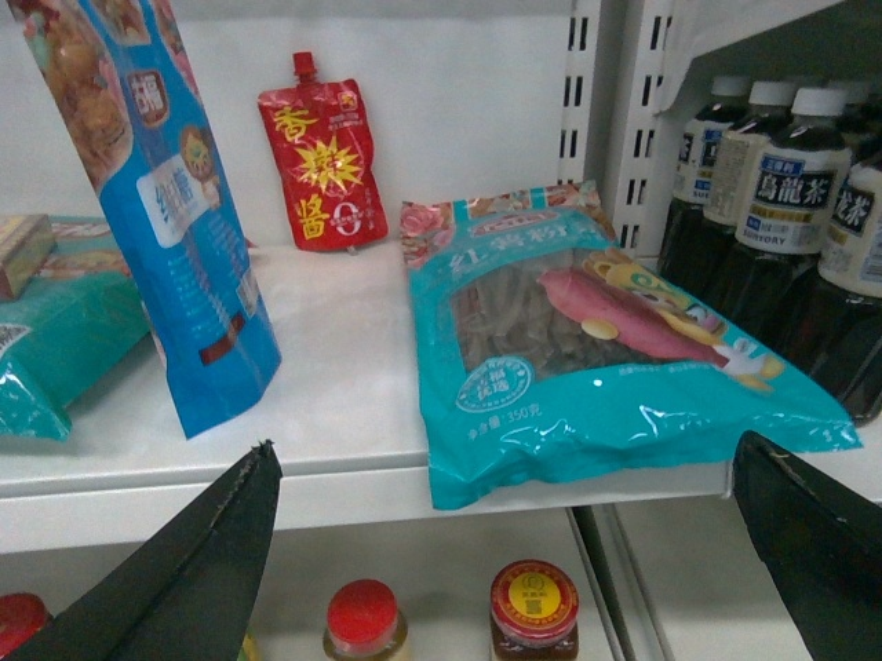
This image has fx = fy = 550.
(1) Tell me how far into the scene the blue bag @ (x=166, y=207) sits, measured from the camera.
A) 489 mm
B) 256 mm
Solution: B) 256 mm
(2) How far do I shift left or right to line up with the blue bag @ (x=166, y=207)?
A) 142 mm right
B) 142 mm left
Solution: B) 142 mm left
